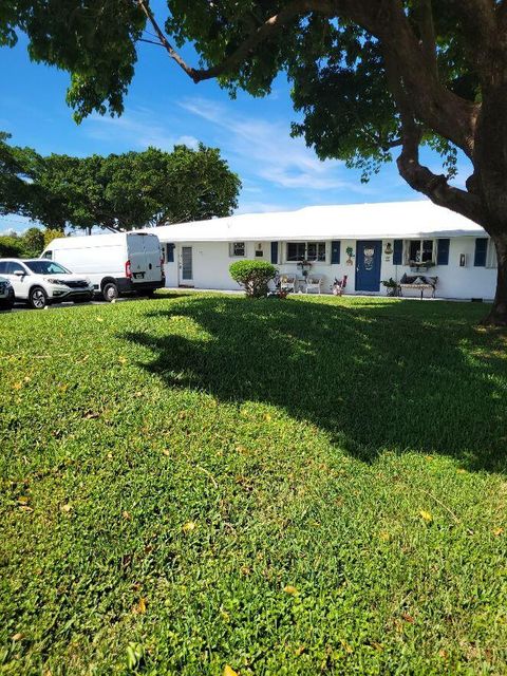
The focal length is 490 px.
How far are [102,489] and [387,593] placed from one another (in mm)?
1962

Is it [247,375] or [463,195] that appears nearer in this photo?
[247,375]

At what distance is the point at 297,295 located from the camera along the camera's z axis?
19375 mm

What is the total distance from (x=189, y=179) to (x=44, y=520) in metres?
38.1

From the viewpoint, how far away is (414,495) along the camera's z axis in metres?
3.81

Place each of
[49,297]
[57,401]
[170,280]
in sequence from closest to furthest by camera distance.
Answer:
[57,401], [49,297], [170,280]

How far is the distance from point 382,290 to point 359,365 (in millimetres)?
14816

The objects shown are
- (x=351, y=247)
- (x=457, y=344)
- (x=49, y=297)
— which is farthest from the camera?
(x=351, y=247)

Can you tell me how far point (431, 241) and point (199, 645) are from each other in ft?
62.3

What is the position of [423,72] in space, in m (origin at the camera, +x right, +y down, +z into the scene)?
(2.96, -4.64, 8.52)

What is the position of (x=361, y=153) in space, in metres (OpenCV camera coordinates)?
(3.44, -5.86, 15.50)

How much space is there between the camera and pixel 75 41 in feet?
26.6

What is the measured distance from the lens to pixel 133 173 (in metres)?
38.0

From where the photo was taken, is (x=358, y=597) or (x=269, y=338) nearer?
(x=358, y=597)

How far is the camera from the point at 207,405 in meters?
4.73

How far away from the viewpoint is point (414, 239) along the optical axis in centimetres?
1917

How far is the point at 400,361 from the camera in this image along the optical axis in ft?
21.5

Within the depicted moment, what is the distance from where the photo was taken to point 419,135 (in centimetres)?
1023

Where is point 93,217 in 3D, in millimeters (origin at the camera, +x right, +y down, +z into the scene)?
(-12564, -9496, 38281)

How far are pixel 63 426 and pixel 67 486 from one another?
2.38 ft

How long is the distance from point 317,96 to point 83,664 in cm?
1346

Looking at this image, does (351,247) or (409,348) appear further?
(351,247)

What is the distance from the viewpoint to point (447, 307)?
1459 centimetres
